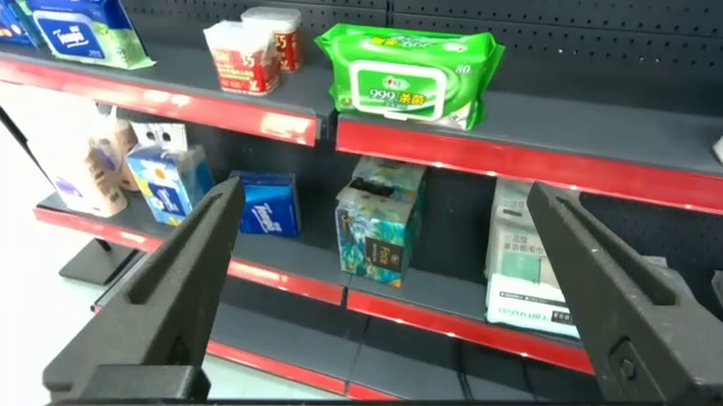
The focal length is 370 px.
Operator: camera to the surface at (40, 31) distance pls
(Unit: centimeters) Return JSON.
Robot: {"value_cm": 56.6}
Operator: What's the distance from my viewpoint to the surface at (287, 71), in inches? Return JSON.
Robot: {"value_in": 22.9}
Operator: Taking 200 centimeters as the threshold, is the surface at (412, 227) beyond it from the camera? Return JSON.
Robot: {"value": false}
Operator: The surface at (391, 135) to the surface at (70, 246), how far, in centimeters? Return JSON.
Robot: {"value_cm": 144.0}
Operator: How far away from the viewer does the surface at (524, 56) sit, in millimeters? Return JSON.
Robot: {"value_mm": 633}
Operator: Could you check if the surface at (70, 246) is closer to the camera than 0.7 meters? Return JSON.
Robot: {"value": false}
